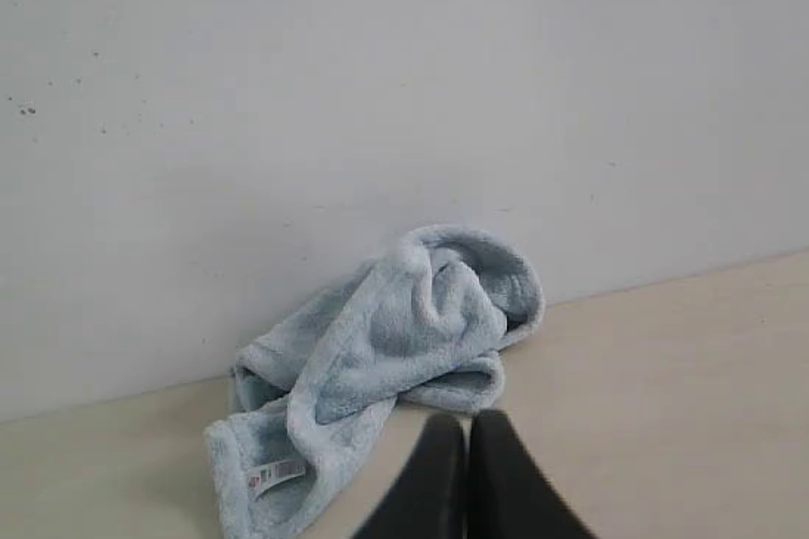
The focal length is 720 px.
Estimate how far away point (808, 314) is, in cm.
56.8
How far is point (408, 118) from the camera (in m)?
0.646
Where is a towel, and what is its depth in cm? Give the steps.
Location: (377, 352)
Endpoints: (213, 479), (528, 266)
Apparent span = sqrt((528 - 213)^2 + (479 - 266)^2) = 380 px
Physical span: about 30.7 cm
Distance = focal length * physical span / apparent span = 720 * 30.7 / 380 = 58.2 cm
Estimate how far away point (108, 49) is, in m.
0.655
